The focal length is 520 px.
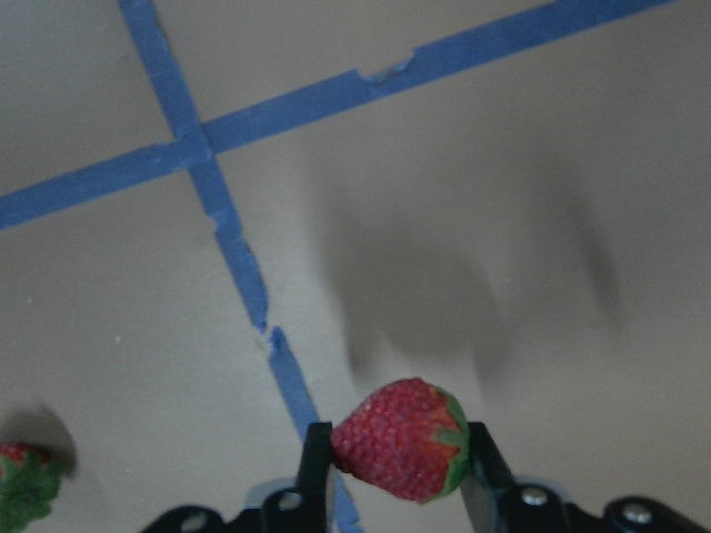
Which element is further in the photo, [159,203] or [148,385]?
[148,385]

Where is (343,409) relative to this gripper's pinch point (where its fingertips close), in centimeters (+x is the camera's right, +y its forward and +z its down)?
(-1.7, 2.2, -0.8)

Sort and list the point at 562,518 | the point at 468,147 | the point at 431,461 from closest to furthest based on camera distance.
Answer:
1. the point at 562,518
2. the point at 431,461
3. the point at 468,147

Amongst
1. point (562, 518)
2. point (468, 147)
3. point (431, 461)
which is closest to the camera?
point (562, 518)

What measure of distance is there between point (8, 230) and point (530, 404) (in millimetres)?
184

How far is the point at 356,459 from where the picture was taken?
0.447 ft

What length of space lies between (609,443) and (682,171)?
0.095 meters

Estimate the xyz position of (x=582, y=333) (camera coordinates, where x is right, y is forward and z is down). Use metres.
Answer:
(0.073, 0.168, 0.021)

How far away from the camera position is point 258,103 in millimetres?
152

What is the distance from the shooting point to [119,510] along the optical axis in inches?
7.92

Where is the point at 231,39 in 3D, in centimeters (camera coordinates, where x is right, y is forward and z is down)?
(-3.6, 14.7, -6.5)

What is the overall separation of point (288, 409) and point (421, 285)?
0.065 m

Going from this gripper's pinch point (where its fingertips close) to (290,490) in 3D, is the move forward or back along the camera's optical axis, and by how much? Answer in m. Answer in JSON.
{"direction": "back", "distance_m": 0.045}

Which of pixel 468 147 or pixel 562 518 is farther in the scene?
pixel 468 147

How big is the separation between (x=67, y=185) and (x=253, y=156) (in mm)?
61

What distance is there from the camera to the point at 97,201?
0.163 meters

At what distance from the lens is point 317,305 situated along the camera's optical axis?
17.0 cm

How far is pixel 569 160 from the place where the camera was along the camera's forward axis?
15.2cm

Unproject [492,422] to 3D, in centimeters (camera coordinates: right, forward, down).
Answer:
(4.7, 18.0, 5.4)

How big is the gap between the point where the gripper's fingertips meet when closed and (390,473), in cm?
2.8

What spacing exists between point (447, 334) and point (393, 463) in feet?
0.170

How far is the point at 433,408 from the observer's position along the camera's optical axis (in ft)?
0.451

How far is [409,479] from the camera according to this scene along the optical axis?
0.132 m

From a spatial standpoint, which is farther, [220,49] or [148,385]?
[148,385]

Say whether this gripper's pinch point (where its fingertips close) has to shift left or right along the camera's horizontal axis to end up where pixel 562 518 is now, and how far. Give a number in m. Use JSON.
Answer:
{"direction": "right", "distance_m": 0.030}

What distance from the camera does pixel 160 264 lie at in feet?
0.554

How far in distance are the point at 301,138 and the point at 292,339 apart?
0.066 metres
